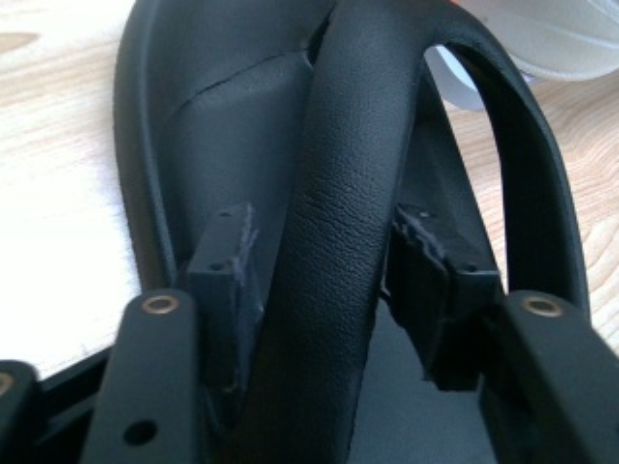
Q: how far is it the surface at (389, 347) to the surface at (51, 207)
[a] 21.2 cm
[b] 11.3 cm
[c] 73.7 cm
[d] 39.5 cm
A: [b]
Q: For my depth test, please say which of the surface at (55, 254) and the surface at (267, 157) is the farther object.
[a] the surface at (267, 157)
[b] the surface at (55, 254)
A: [a]
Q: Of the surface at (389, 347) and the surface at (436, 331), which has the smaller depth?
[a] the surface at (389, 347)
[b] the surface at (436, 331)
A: [b]
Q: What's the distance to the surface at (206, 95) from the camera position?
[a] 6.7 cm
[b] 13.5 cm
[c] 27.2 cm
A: [b]
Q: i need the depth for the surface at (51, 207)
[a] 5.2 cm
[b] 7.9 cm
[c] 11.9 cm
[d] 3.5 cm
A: [c]
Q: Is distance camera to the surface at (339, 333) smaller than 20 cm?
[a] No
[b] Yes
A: [b]
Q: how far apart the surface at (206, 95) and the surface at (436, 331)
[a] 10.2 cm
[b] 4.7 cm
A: [a]
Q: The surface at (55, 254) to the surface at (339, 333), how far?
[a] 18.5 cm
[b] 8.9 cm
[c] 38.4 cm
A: [b]
